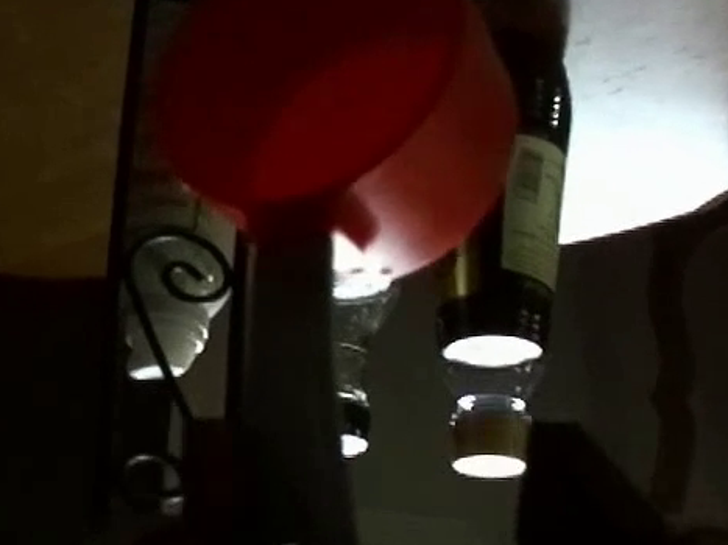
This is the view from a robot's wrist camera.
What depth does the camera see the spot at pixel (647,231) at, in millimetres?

approximately 1290 millimetres

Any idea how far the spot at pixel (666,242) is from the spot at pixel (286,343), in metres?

approximately 1.164 metres

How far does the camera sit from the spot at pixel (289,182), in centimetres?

approximately 17.3 centimetres

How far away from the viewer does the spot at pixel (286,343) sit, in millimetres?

approximately 165 millimetres

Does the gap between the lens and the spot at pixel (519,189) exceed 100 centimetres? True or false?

false

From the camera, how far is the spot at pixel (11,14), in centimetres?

approximately 56.7 centimetres

